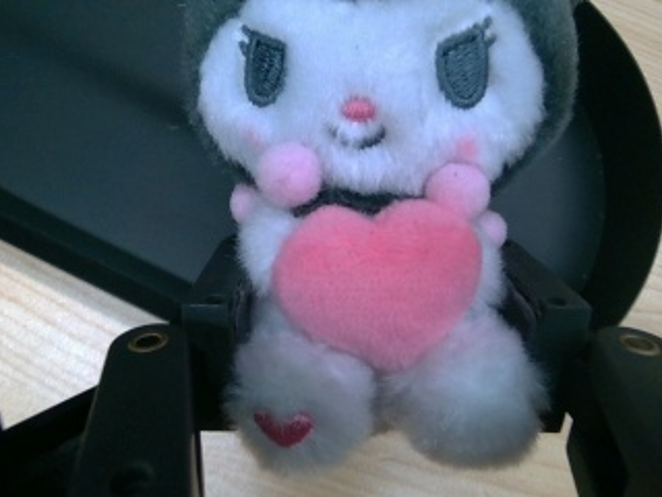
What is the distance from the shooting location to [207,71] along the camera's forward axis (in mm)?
64

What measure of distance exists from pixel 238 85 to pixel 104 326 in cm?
13.0

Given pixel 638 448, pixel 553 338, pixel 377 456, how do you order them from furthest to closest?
pixel 377 456
pixel 553 338
pixel 638 448

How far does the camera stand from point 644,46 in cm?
17.9

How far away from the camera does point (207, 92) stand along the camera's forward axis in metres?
0.065

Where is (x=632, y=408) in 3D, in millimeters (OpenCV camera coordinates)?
(36, 19, 54)

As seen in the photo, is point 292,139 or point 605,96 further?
point 605,96

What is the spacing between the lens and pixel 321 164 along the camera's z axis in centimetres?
6.1

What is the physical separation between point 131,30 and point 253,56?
13.4cm

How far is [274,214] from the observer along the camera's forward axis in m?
0.063

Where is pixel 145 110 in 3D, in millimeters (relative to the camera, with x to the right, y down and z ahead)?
(-68, -50, 164)

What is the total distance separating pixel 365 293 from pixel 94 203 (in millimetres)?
141

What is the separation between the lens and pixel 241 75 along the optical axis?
2.46 inches

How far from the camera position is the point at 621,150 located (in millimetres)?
160

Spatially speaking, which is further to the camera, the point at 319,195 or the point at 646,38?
the point at 646,38

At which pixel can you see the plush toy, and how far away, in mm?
[371,249], 56 mm

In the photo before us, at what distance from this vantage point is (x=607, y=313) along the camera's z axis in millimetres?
143
